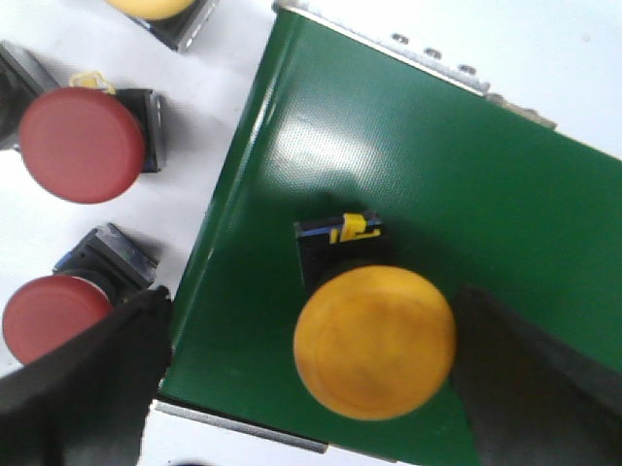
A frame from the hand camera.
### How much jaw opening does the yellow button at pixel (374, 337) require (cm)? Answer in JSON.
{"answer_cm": 4.0}

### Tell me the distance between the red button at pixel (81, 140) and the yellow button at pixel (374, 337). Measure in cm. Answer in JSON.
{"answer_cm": 11.2}

